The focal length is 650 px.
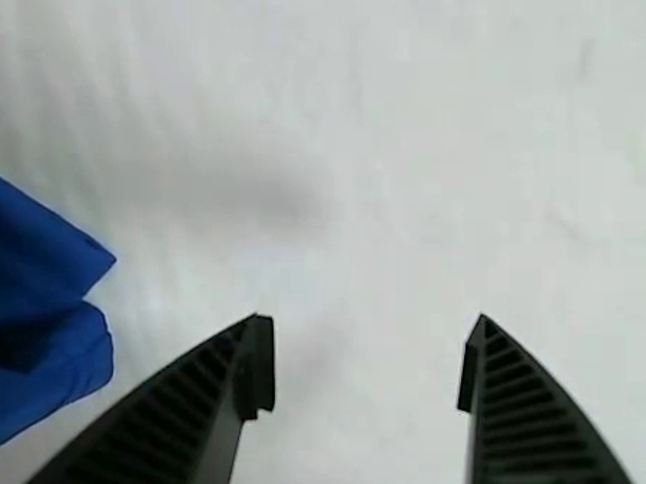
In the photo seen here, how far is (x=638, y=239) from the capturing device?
0.165 m

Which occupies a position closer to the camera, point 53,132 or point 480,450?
point 480,450

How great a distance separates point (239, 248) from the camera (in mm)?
164

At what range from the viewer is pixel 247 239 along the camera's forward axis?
163 mm

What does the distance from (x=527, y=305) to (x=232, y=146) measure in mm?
87

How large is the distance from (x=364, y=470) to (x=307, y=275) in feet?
0.215

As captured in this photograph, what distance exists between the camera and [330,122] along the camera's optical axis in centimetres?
15.2

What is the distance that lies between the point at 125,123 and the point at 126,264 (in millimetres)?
36

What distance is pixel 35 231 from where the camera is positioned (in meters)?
0.147

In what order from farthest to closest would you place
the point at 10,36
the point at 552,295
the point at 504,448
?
the point at 552,295 → the point at 10,36 → the point at 504,448

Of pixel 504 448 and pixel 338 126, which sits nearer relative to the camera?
pixel 504 448

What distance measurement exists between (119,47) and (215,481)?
0.317ft

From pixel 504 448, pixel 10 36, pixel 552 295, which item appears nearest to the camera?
pixel 504 448

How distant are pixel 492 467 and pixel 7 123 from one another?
12.9 centimetres

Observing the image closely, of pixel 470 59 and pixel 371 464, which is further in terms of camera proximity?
pixel 371 464

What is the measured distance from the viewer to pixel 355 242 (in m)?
0.164

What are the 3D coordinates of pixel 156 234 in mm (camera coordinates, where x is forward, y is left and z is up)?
(161, 42, 2)

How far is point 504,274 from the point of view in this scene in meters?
0.168

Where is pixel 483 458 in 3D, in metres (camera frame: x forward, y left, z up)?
(0.093, -0.023, -0.031)

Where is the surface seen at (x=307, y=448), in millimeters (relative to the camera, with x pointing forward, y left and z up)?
(188, 5, -60)

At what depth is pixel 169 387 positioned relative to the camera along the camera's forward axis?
0.107 m

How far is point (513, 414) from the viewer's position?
0.101 m
